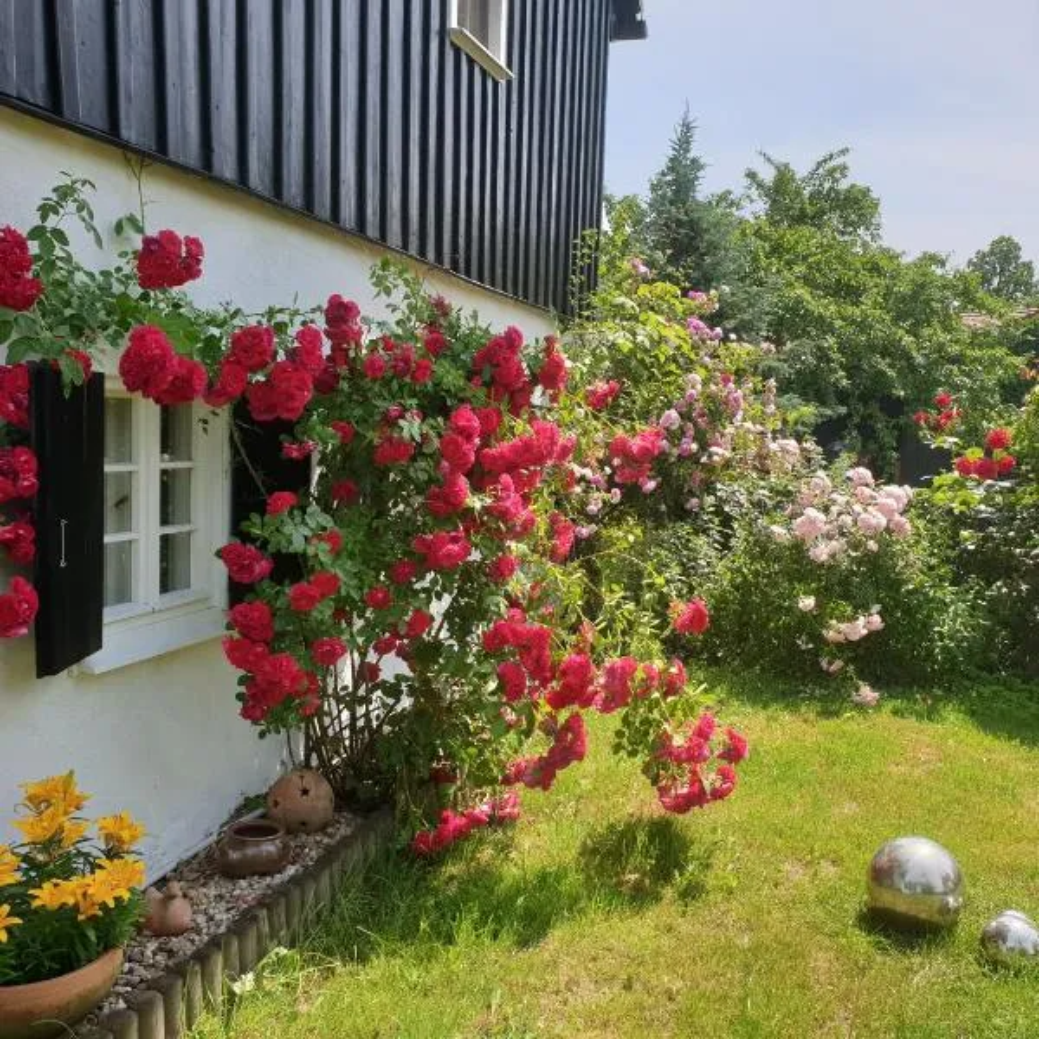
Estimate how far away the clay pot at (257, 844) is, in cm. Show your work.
Endpoints: (215, 847), (289, 847)
True size ≈ 27.6 cm
Apparent size = 289 - 215 = 74 px
Focal length ≈ 960 px
Depth = focal length × true size / apparent size = 960 × 27.6 / 74 = 358.1 cm
